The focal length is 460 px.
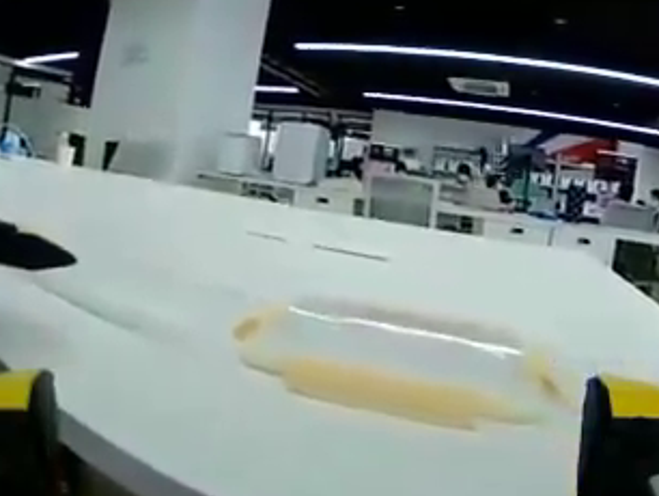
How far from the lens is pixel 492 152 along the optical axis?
5.09m

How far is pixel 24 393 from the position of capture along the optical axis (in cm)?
8.6

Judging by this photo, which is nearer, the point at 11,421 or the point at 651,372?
the point at 11,421

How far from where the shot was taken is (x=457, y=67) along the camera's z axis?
15.797 ft

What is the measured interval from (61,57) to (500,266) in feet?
18.60

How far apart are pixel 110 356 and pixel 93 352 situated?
0.039 feet

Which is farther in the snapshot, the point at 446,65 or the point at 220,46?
the point at 446,65

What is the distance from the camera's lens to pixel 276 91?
504.2 cm

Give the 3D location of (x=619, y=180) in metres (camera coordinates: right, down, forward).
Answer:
(3.341, -0.665, 4.432)

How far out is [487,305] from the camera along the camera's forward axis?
511mm

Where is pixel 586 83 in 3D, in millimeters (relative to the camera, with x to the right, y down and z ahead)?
(3207, -1915, 4690)

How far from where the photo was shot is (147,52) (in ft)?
10.51

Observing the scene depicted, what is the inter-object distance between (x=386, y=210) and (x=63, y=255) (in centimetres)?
248.2

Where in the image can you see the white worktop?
(248, 309)

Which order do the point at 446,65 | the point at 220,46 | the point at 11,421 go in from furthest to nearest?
the point at 446,65 → the point at 220,46 → the point at 11,421

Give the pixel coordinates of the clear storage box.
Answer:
[395, 363]

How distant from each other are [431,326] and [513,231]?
2.27m

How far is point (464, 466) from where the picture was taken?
7.79 inches

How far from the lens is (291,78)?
500.1 centimetres
